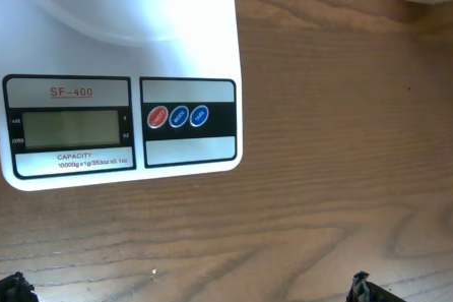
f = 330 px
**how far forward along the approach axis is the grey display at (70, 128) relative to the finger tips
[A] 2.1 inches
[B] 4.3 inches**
B

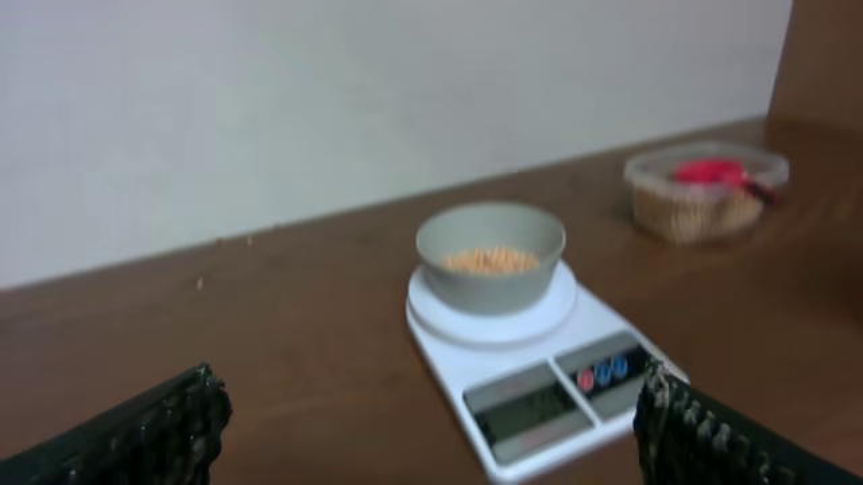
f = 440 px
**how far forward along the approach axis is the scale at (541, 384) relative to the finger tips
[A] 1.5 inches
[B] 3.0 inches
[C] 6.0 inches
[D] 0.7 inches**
C

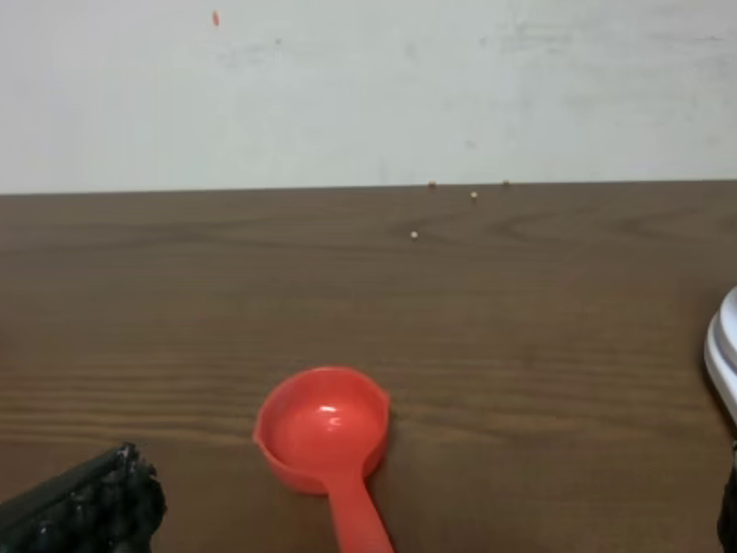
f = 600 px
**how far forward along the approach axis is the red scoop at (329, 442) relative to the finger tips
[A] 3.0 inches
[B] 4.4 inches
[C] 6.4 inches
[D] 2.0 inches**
C

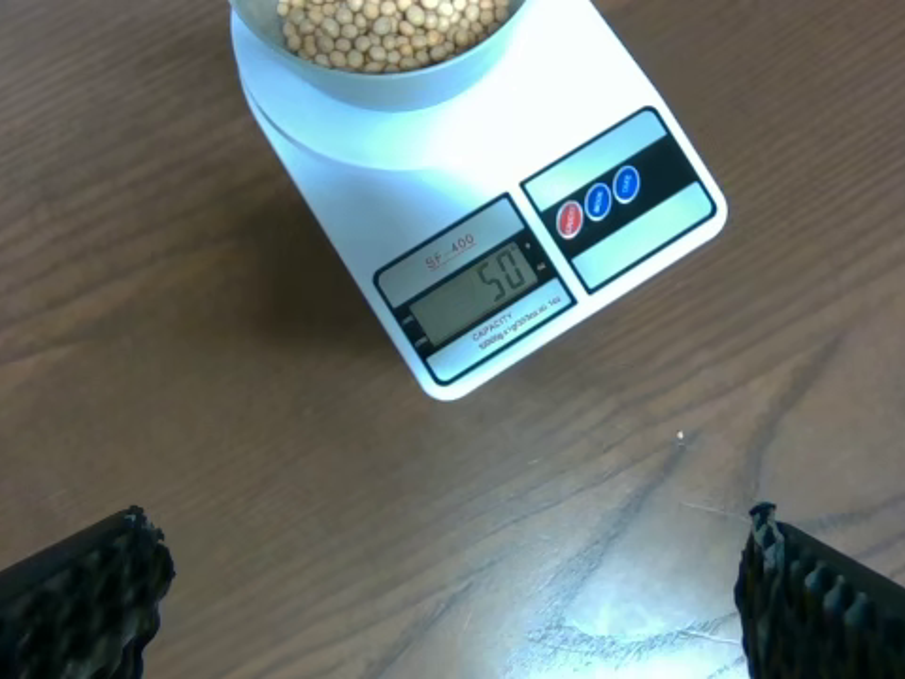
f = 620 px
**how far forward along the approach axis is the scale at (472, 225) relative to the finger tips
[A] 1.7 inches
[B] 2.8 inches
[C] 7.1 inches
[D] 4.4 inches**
C

